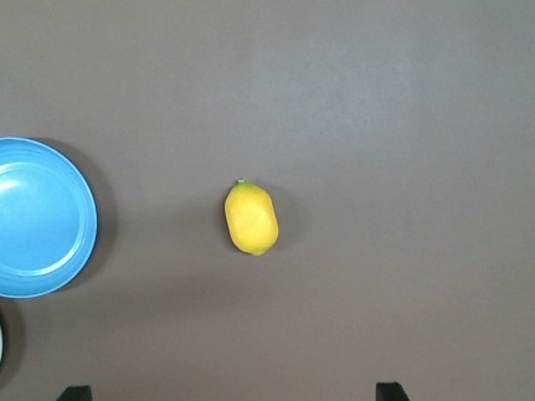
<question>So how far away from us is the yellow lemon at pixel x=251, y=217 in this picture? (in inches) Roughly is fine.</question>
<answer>Around 22 inches.</answer>
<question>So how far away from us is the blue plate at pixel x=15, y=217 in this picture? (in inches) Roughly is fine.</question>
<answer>Around 24 inches.</answer>
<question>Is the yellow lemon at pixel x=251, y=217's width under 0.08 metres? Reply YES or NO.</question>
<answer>YES.</answer>
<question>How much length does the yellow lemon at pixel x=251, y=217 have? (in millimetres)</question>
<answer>Around 94 millimetres.</answer>
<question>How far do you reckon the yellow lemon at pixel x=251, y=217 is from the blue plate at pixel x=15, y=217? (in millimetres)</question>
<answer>Around 302 millimetres.</answer>
